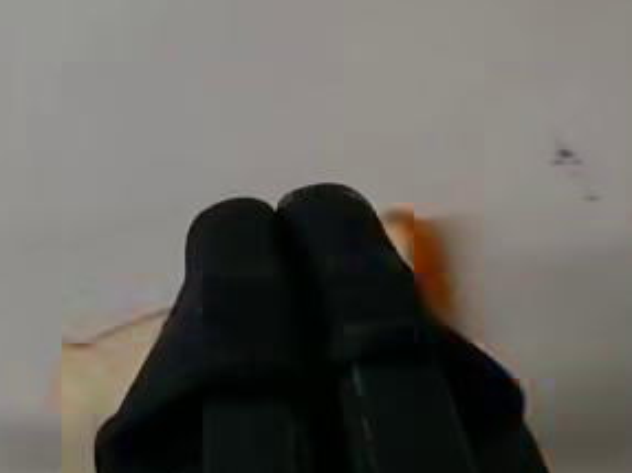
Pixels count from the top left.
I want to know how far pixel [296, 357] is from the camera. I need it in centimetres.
6.8 centimetres.
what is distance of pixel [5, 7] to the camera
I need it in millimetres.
338 millimetres.
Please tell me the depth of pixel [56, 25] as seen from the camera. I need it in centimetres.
30.6 centimetres.
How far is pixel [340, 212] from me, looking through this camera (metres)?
0.089 metres.
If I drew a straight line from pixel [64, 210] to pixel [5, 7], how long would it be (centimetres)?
12.4 centimetres.
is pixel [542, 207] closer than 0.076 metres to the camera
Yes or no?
No.
